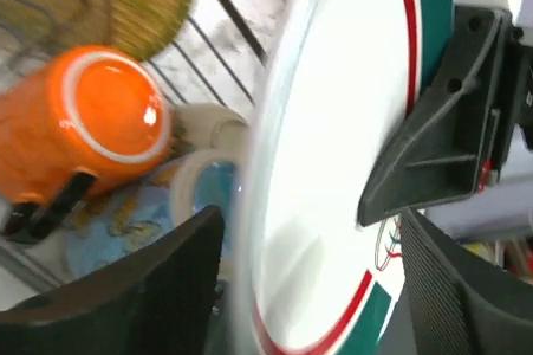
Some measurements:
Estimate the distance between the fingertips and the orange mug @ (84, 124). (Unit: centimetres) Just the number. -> 17.1
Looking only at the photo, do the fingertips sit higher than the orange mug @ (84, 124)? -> no
